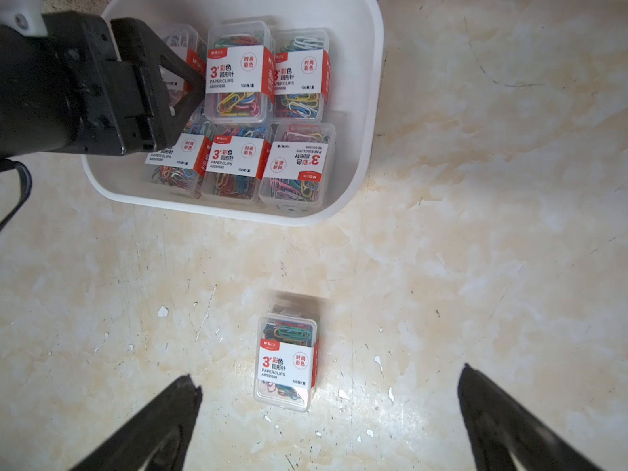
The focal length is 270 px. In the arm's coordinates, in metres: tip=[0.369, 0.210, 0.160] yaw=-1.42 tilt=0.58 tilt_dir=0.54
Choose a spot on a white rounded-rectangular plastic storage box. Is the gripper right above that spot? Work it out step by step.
White rounded-rectangular plastic storage box: at (351, 21)
Going straight down, the gripper lands at: (371, 311)
Gap right in the image ≈ -0.009 m
Gap up in the image ≈ 0.211 m
Image right, in the arm's axes = (cos(yaw), sin(yaw)) = (cos(-1.42), sin(-1.42)) = (0.150, -0.989)
Image up, in the arm's axes = (-sin(yaw), cos(yaw)) = (0.989, 0.150)
Move = gap right × image right + gap up × image up = -0.009 × (0.150, -0.989) + 0.211 × (0.989, 0.150) = (0.207, 0.041) m
Goal = tip + move = (0.369, 0.210) + (0.207, 0.041) = (0.576, 0.251) m
Length of the move = √(0.207² + 0.041²) = 0.211 m
Lined up (within 0.02 m)? 0.211 ≥ 0.02, so no
